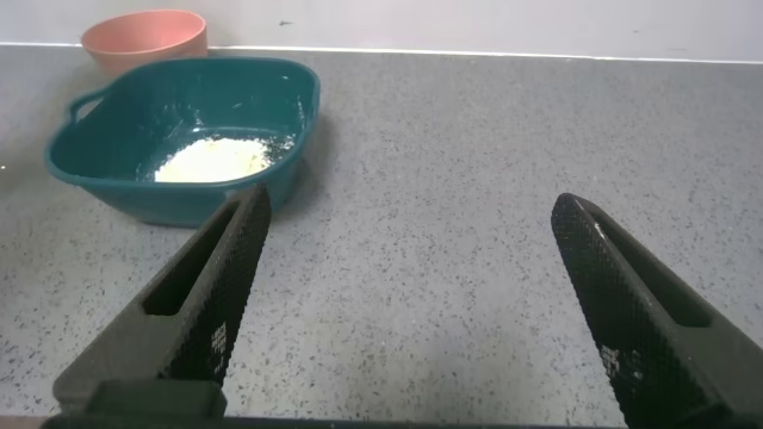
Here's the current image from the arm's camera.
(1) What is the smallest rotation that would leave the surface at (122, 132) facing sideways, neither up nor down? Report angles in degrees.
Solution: Roughly 12 degrees
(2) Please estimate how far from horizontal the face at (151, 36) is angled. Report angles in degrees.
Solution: Roughly 57 degrees
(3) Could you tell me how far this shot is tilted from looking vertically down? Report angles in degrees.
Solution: Roughly 44 degrees
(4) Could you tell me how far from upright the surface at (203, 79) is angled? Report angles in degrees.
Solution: Roughly 17 degrees
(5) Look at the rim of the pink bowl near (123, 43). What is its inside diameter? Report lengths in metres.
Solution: Roughly 0.13 m
